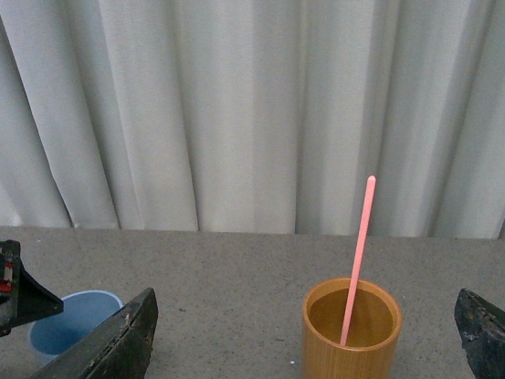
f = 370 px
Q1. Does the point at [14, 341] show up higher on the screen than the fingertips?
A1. no

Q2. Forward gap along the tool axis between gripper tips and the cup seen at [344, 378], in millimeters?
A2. 108

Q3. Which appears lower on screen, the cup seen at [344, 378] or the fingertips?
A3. the cup seen at [344, 378]

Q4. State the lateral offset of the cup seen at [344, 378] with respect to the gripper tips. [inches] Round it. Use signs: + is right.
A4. 2

